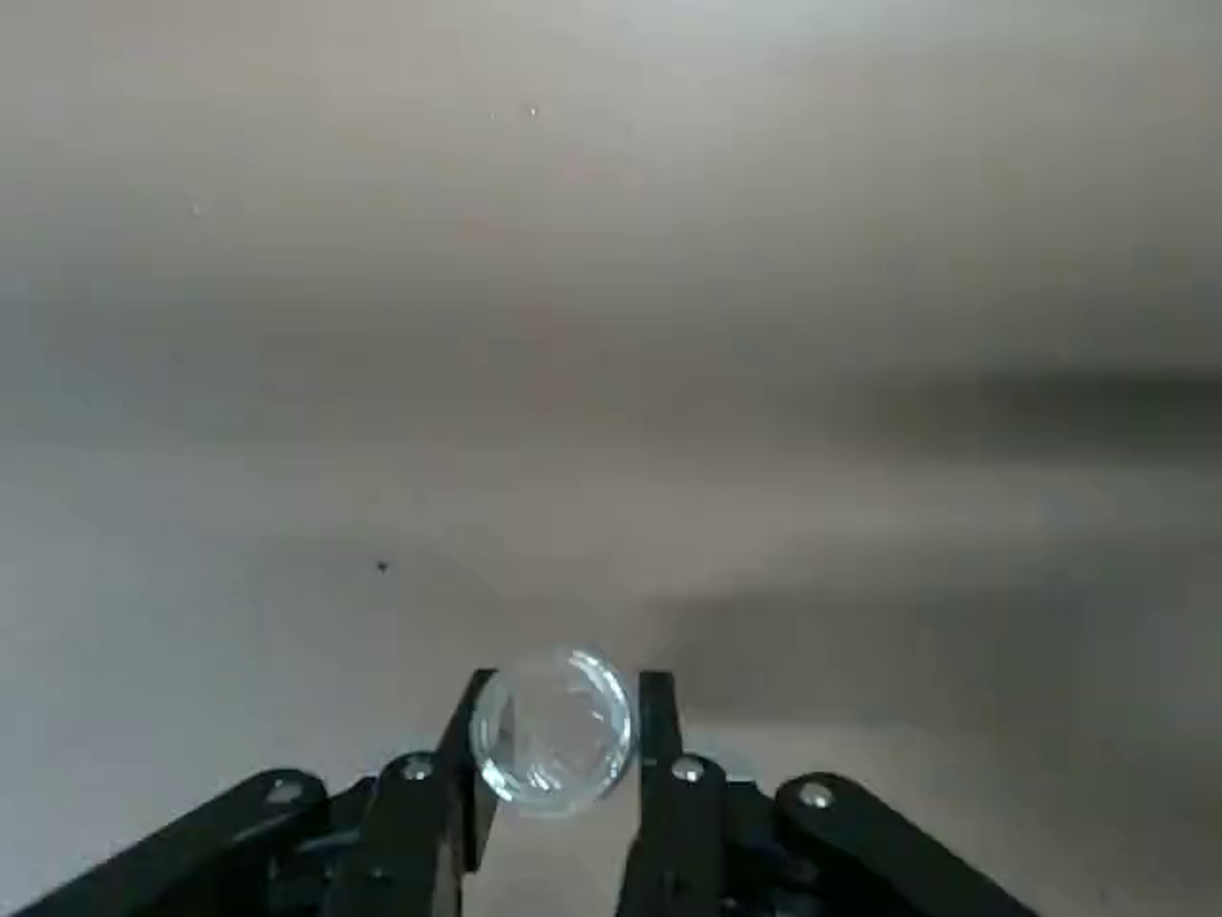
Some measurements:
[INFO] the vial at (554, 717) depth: 13.6 cm
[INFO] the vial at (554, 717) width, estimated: 3.0 cm
